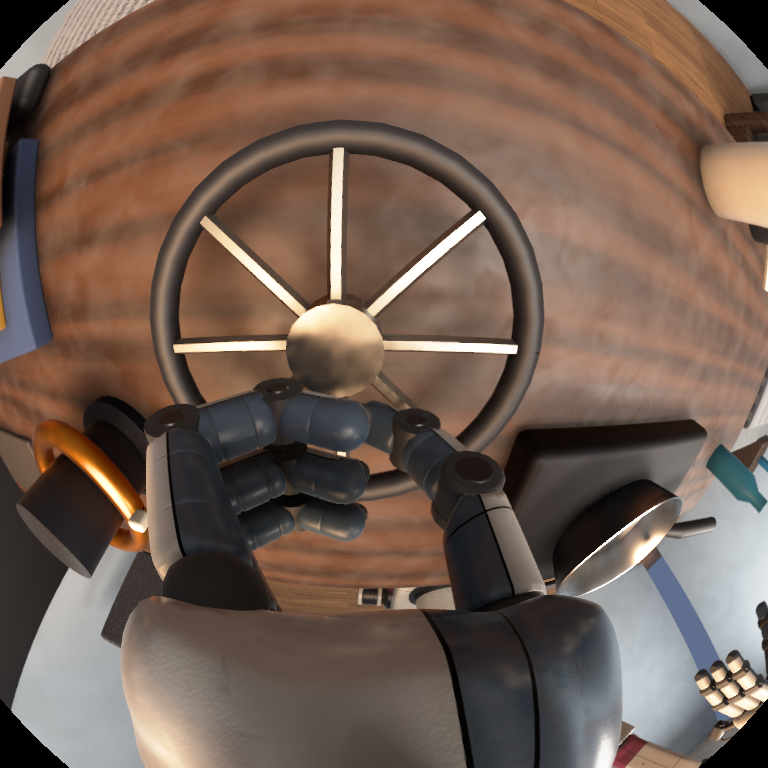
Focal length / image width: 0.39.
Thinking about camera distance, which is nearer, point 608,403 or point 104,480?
point 104,480

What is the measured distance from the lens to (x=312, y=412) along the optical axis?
82mm

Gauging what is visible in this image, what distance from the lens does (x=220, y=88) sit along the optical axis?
3.91 inches

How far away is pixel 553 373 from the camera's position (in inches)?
7.83

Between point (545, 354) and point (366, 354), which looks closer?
point (366, 354)

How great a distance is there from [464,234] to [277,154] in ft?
0.269

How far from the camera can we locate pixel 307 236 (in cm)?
15.2

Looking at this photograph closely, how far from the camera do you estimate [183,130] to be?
109 millimetres

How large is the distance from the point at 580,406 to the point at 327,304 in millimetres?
220

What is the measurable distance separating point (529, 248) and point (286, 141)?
0.353 ft

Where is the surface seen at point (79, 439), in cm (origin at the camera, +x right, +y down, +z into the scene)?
(-20.6, 3.8, 12.4)

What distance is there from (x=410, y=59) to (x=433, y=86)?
2.5 centimetres

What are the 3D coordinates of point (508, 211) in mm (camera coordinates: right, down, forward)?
(51, -70, 100)

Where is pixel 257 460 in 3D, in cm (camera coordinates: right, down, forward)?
(-4.2, 2.5, 9.0)

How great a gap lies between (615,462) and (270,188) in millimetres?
322

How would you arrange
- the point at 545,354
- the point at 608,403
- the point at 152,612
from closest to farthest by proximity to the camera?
the point at 152,612
the point at 545,354
the point at 608,403

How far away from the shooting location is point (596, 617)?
29 millimetres

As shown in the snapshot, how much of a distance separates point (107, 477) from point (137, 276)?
5.48 inches

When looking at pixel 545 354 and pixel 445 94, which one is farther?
pixel 545 354

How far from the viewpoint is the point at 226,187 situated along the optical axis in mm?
91

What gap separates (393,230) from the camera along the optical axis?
0.503ft

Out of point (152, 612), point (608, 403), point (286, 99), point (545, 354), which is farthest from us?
point (608, 403)

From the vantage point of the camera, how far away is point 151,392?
0.188 metres
